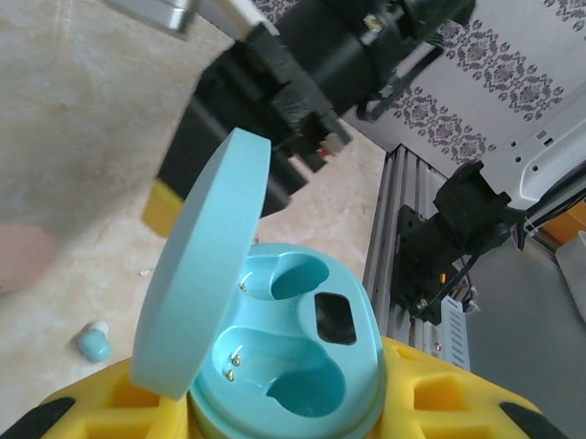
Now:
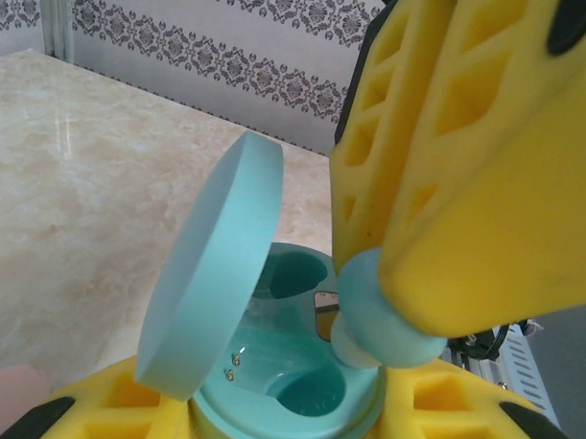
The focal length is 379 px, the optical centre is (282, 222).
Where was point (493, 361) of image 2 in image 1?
[434, 326]
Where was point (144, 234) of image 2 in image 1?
[151, 137]
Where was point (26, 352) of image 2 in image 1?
[31, 217]
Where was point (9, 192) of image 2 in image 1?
[19, 57]
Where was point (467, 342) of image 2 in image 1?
[418, 305]
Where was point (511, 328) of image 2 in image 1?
[455, 304]
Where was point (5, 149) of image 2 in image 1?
[16, 9]
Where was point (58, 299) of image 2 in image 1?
[64, 176]
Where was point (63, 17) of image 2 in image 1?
out of view
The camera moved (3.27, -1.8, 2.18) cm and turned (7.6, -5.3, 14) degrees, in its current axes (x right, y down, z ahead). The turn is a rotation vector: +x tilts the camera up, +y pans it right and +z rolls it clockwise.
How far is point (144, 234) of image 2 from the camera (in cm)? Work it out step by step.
Match in image 1: (151, 137)
Lens distortion: small
Without the rotation = (151, 137) rotated by (-7.6, 5.3, -14) degrees = (181, 218)
Disparity in x = 181 − 144 = 37 px
Pixels from centre = 181 − 282 = -101 px
Depth = (focal length × move right − pixels from centre × move ahead) ÷ disparity = (379 × 3.27 − (-101) × 2.18) ÷ 37 = (1239.33 − (-220.18)) ÷ 37 = 1459.51 ÷ 37 = 39.4 cm
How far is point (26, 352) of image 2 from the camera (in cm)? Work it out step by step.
Match in image 1: (31, 217)
Lens distortion: small
Without the rotation = (31, 217) rotated by (-7.6, 5.3, -14) degrees = (87, 321)
Disparity in x = 87 − 26 = 61 px
Pixels from centre = 87 − 282 = -195 px
Depth = (focal length × move right − pixels from centre × move ahead) ÷ disparity = (379 × 3.27 − (-195) × 2.18) ÷ 61 = (1239.33 − (-425.1)) ÷ 61 = 1664.43 ÷ 61 = 27.3 cm
